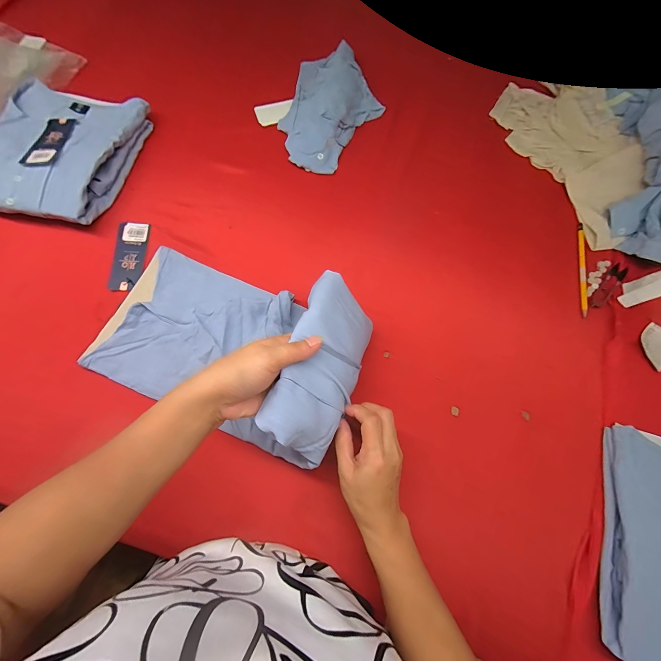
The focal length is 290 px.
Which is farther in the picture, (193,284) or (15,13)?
(15,13)

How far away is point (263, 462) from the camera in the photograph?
36.2 cm

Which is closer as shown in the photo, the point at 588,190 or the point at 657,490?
the point at 657,490

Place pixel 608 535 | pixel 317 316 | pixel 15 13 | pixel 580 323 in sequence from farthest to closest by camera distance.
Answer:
pixel 15 13
pixel 580 323
pixel 608 535
pixel 317 316

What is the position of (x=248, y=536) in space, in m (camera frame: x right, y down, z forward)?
(-0.092, 0.232, 0.331)

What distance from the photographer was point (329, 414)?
0.306 metres

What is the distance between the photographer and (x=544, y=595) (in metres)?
0.355

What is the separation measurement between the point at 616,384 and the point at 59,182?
0.897m

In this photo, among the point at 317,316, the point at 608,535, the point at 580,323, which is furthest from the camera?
the point at 580,323

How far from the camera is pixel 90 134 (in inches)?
19.82

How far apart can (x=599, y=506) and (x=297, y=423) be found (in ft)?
1.345

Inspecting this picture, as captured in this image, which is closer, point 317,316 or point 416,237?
point 317,316

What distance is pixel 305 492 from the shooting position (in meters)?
0.354

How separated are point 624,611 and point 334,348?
42.7 centimetres

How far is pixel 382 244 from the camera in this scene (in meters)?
0.559

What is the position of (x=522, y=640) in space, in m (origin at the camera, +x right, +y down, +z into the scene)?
(0.224, 0.362, 0.343)

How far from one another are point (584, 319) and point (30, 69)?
1.123m

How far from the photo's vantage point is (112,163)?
491mm

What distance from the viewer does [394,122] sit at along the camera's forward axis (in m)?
0.574

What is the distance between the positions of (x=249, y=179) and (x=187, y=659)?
613mm

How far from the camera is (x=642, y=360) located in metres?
0.440

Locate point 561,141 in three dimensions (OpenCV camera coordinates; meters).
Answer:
(0.447, -0.365, 0.567)

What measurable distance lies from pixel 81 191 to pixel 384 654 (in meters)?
0.651
